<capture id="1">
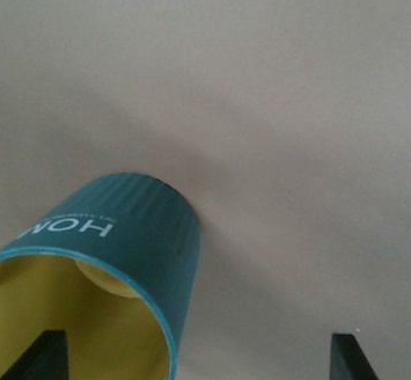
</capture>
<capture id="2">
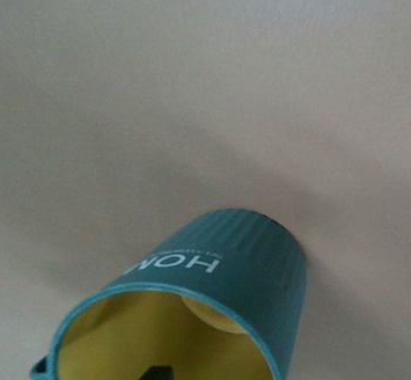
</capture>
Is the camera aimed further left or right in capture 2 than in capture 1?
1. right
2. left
2
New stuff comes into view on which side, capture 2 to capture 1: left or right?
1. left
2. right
2
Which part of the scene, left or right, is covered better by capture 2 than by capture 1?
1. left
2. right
1
